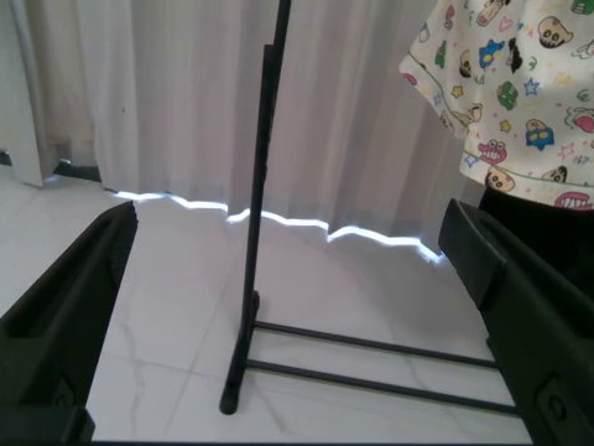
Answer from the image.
> How far from the camera would you say pixel (161, 373) is?
Options: 1.54 m | 0.92 m | 2.57 m
0.92 m
> Need the farther of pixel (193, 372) and pixel (378, 154) from the camera.
Options: pixel (193, 372) | pixel (378, 154)
pixel (378, 154)
> For pixel (139, 399) and pixel (60, 200), whose distance to the camera is larger?
Options: pixel (139, 399) | pixel (60, 200)
pixel (60, 200)
